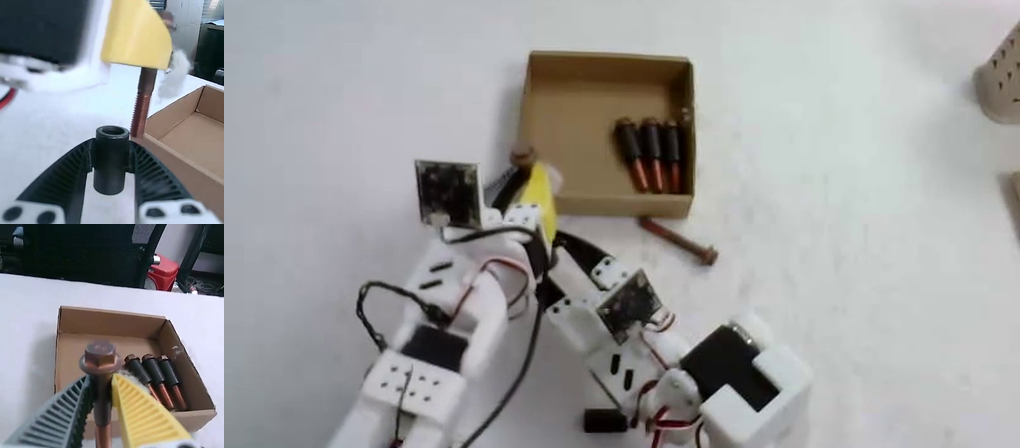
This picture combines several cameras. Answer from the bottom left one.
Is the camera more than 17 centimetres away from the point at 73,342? yes
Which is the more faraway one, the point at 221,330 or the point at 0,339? the point at 221,330
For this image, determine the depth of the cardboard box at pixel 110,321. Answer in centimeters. 31.2 centimetres
